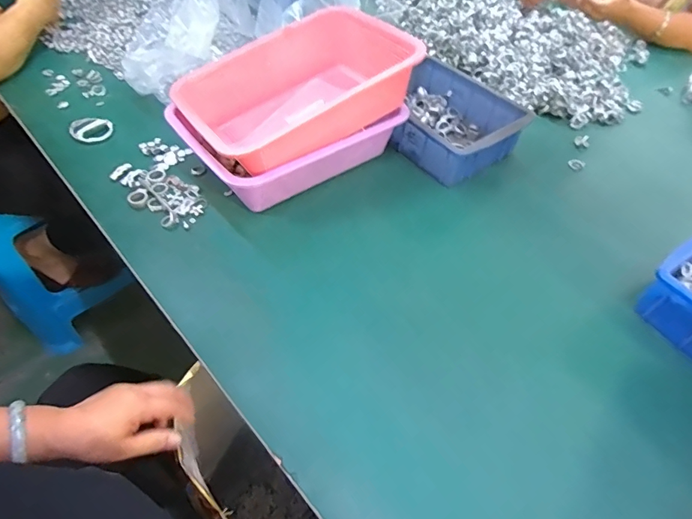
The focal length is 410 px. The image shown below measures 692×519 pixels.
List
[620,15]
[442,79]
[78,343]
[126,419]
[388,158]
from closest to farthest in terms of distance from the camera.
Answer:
[126,419]
[388,158]
[442,79]
[620,15]
[78,343]

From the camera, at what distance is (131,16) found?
2.811 feet

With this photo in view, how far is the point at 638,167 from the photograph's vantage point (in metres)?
0.689

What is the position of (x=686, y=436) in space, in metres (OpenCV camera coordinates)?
(0.333, 0.173, 0.390)

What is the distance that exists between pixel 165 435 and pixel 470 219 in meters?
0.467

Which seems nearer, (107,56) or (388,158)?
(388,158)

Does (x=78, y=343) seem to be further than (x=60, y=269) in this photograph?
Yes

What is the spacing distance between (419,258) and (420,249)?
0.042 feet

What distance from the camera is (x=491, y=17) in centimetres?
89.5

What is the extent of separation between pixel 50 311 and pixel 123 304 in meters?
0.179

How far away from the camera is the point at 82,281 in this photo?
1119mm

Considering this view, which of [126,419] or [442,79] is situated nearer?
[126,419]

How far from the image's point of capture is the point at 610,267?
0.545 meters

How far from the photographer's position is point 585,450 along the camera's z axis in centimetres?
38.7

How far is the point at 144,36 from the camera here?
31.47 inches

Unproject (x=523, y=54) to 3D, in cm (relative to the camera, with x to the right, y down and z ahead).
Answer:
(35.2, -40.6, 83.0)

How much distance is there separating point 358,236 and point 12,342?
47.51 inches

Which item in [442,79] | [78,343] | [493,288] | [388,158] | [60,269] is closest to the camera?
[493,288]

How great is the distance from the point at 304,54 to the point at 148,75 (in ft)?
0.833

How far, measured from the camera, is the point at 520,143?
69.7cm

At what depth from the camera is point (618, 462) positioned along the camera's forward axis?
0.375 meters

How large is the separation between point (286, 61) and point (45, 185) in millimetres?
570

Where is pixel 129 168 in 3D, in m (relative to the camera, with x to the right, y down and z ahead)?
(-0.315, -0.132, 0.608)
